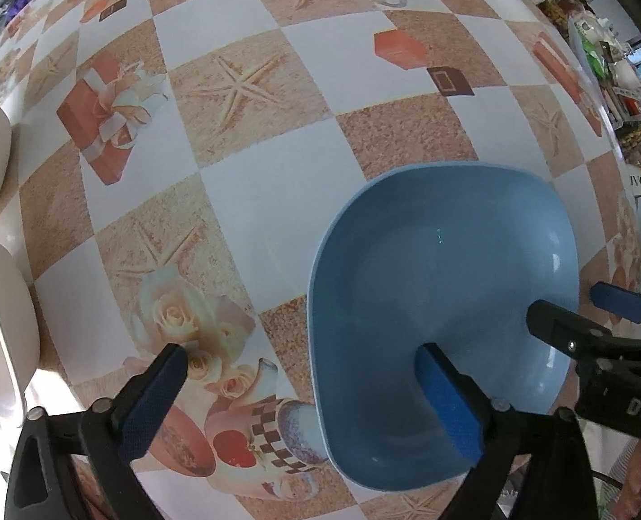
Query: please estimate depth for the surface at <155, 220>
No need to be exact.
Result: Somewhere near 10 centimeters.
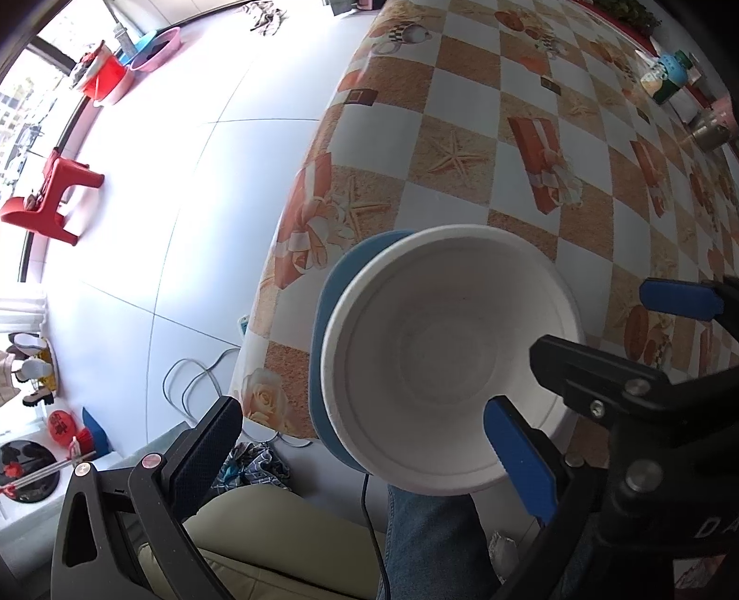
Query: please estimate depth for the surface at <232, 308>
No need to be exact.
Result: Somewhere near 83 centimeters.
